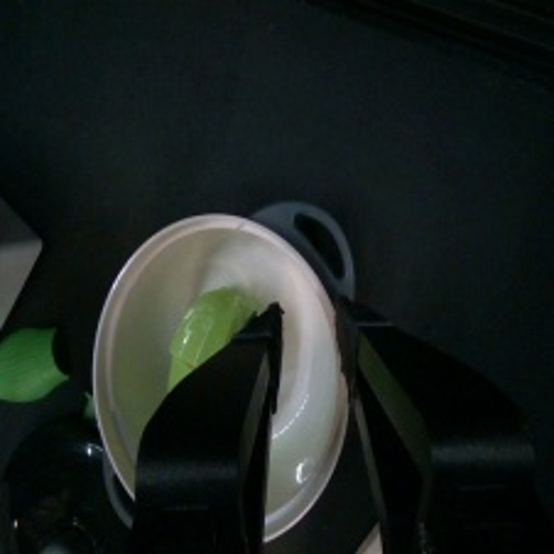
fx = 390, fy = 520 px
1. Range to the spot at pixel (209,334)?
approximately 181 millimetres
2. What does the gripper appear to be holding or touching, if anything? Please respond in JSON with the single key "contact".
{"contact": "the rim of the pale container"}
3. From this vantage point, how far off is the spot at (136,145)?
approximately 211 millimetres
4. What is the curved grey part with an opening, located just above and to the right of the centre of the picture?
A handle
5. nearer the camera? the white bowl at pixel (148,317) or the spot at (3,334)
the white bowl at pixel (148,317)
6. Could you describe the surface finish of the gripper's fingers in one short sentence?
The gripper's fingers are black with a slight sheen.
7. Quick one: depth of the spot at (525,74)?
approximately 184 millimetres
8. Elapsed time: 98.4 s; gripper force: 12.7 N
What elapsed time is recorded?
98.4 s
